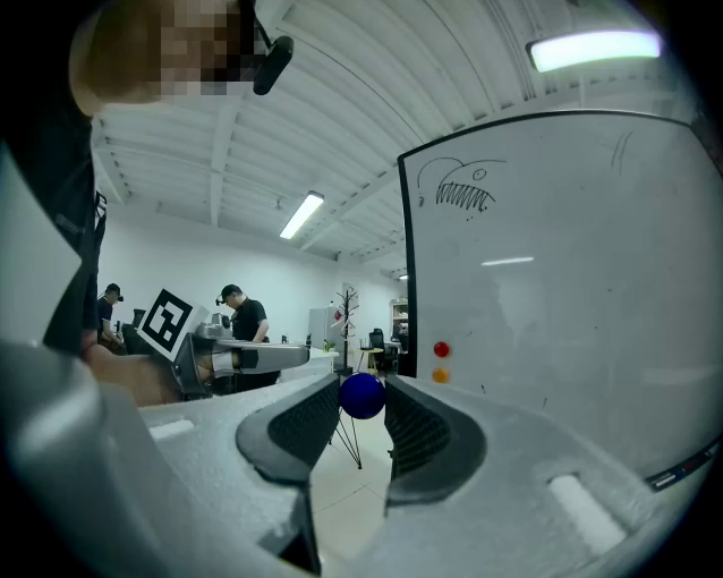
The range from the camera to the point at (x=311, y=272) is 3.44 metres.
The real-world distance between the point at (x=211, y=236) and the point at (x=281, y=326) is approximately 2.03 metres.
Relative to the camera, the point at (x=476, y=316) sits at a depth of 0.28 metres.
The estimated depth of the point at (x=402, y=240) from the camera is 3.39 metres.
